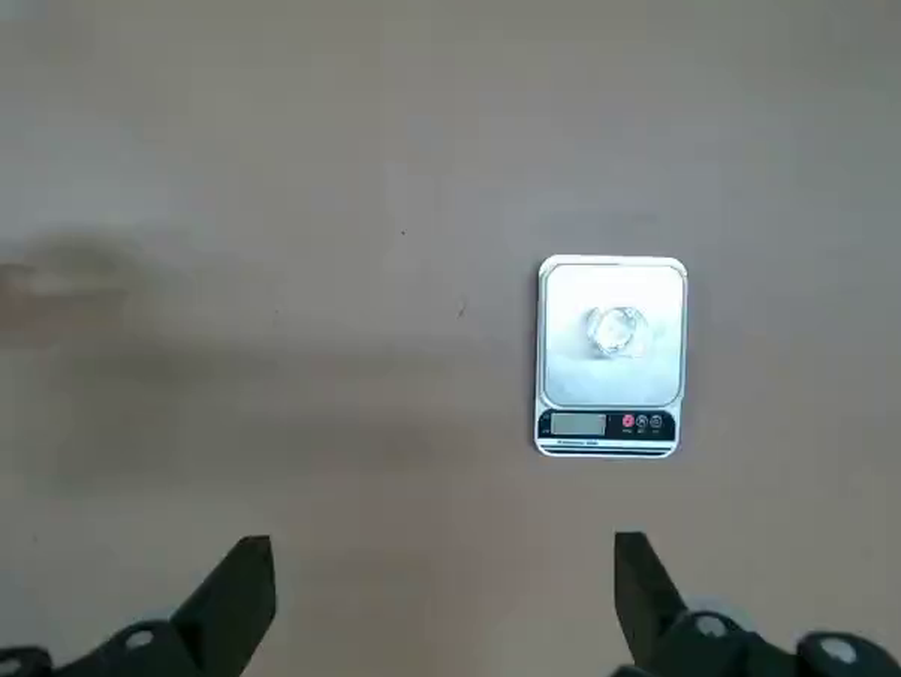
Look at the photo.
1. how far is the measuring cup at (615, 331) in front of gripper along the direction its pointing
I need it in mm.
411 millimeters.
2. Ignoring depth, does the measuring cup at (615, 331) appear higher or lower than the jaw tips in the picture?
Higher.
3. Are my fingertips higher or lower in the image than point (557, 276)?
Lower.
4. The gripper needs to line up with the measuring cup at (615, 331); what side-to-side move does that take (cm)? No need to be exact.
Right 14 centimeters.
